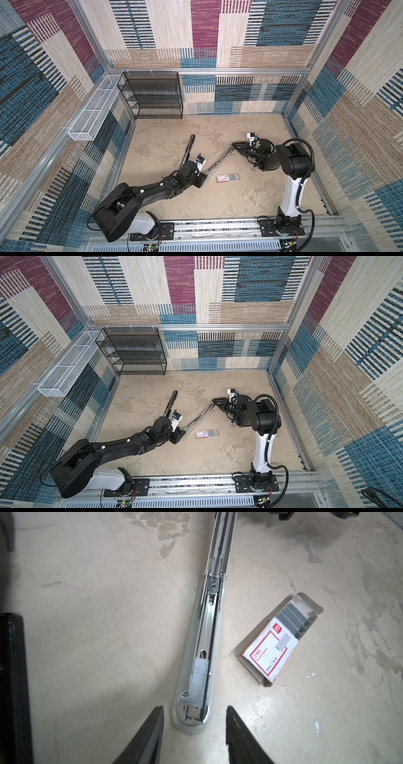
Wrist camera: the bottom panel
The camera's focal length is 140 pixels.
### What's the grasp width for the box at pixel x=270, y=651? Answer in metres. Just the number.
0.041

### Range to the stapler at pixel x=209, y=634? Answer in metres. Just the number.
0.149

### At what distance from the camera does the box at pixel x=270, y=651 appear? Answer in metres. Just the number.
0.154

